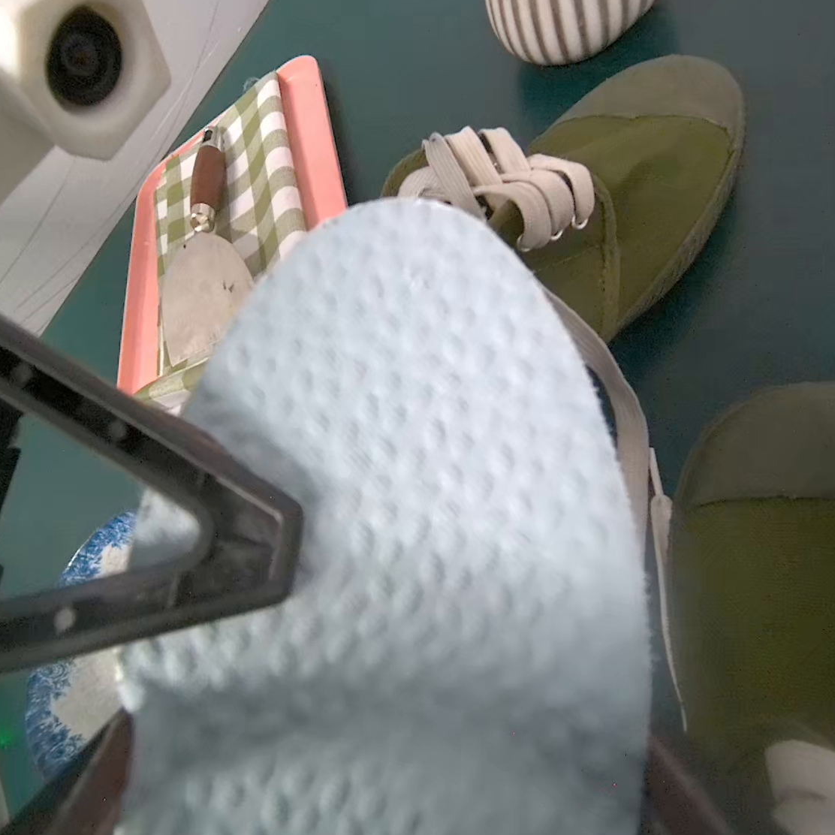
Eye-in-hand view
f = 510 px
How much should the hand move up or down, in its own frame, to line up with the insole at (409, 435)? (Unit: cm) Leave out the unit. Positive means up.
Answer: 5.0
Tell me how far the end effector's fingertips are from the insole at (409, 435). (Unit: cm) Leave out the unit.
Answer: 5.1
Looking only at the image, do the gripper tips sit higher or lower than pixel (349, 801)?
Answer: higher
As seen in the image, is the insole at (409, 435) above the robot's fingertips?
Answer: yes
